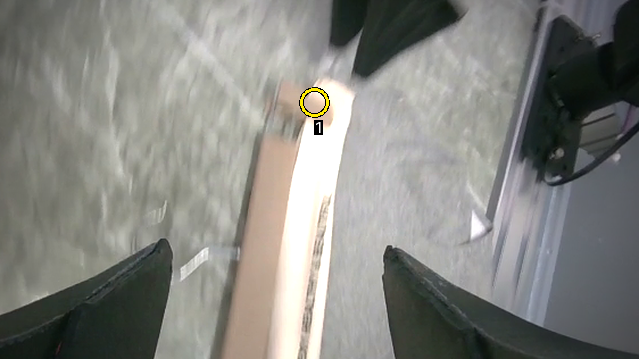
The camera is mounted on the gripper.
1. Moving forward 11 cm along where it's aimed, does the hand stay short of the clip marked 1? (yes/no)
yes
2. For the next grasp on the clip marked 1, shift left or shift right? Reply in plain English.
Right.
